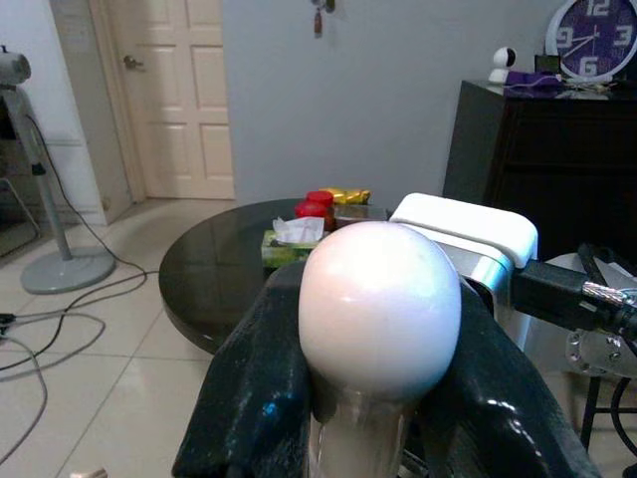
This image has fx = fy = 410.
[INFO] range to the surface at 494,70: 118.2 cm
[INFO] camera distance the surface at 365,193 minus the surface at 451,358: 113.3 cm
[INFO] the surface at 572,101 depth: 86.4 cm
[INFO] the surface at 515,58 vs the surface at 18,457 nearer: The surface at 18,457
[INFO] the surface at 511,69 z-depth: 122.8 cm
